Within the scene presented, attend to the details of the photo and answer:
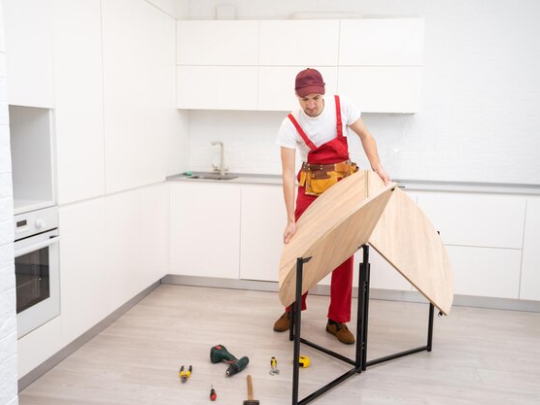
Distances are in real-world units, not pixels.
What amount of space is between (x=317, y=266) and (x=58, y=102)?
5.16ft

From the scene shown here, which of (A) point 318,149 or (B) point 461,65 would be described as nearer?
(A) point 318,149

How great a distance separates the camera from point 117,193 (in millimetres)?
3332

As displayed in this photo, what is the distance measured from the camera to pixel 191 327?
3375 mm

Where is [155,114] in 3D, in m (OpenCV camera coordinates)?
(-0.88, -0.68, 3.94)

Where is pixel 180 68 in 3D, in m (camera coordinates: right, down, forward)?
(-0.76, -1.14, 4.31)

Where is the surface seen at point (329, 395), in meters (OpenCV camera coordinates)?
(0.30, 0.97, 2.53)

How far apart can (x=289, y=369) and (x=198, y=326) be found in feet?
2.79

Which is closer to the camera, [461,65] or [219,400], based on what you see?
[219,400]

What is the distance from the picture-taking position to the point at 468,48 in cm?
420

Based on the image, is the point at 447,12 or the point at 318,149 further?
the point at 447,12

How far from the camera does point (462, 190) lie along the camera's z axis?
3.80 meters

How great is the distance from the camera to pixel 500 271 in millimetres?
3804

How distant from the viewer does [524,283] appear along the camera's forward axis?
149 inches

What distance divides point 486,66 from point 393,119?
856 mm

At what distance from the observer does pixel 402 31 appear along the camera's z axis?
13.0ft

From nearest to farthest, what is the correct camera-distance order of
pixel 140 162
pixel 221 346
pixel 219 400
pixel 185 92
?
pixel 219 400 → pixel 221 346 → pixel 140 162 → pixel 185 92

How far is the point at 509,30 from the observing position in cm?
413

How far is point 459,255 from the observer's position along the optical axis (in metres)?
3.84

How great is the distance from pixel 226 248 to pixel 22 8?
7.81 feet

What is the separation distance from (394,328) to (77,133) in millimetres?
2355

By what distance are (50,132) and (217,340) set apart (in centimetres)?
155

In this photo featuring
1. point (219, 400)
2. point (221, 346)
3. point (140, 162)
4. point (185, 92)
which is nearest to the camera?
point (219, 400)
